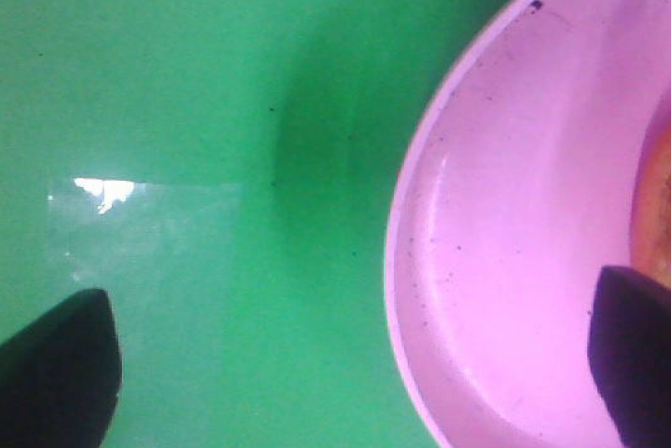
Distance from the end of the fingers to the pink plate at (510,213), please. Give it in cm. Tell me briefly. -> The pink plate at (510,213) sits 9.1 centimetres from the gripper's fingertips.
